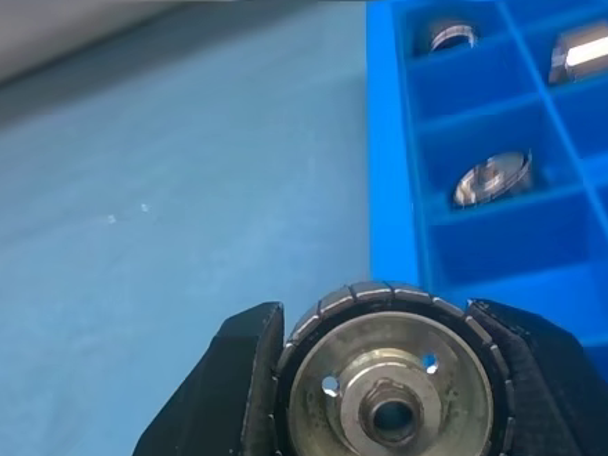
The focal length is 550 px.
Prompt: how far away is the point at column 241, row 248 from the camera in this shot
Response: It's roughly 0.284 m from the lens.

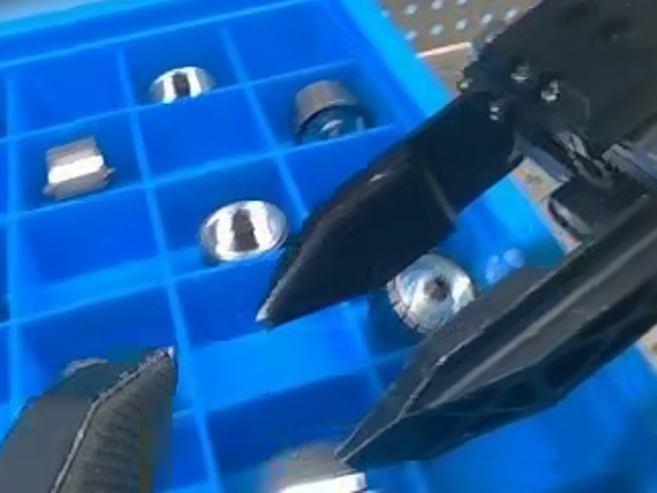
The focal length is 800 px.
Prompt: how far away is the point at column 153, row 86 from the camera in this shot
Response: It's roughly 0.386 m from the lens.

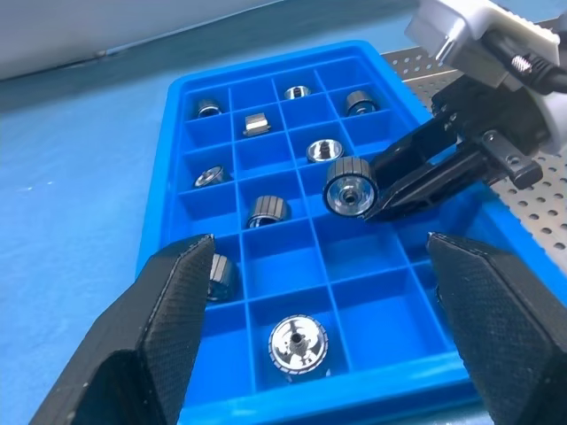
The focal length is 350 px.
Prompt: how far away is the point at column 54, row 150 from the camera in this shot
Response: It's roughly 0.463 m from the lens.

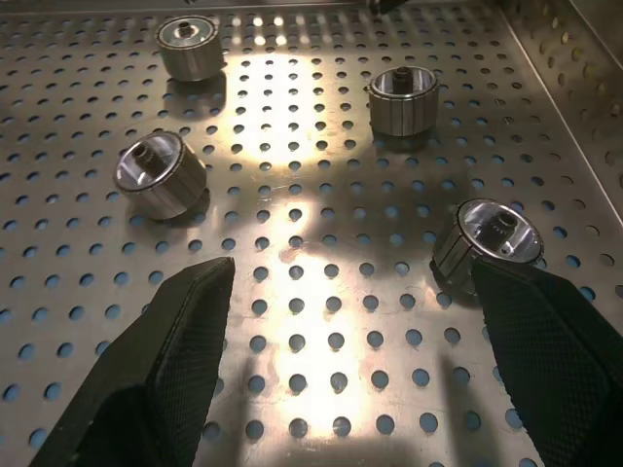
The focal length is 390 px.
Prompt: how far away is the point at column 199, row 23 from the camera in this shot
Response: It's roughly 0.221 m from the lens.

